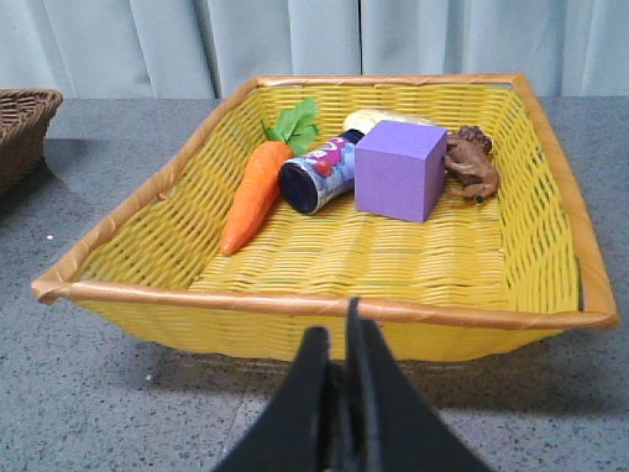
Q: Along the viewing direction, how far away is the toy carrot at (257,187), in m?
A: 0.497
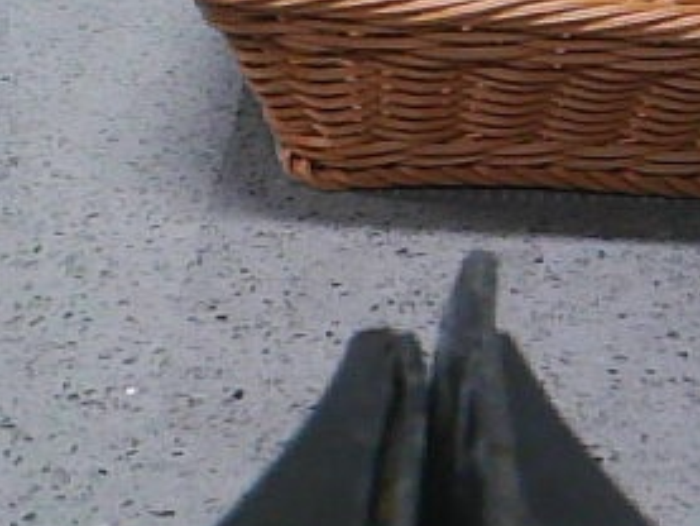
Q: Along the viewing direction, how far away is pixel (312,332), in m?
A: 0.273
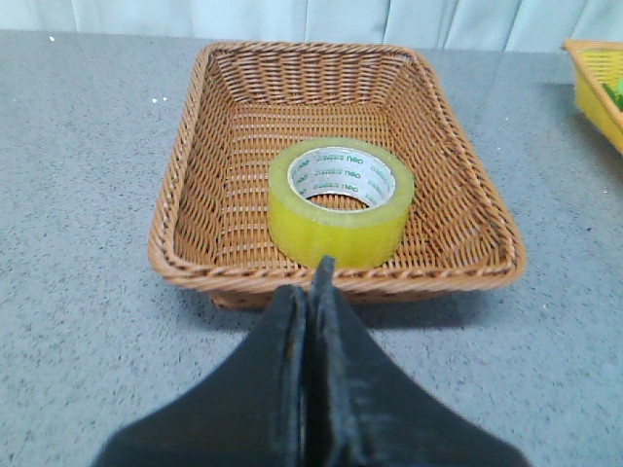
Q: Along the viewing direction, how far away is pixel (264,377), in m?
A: 0.075
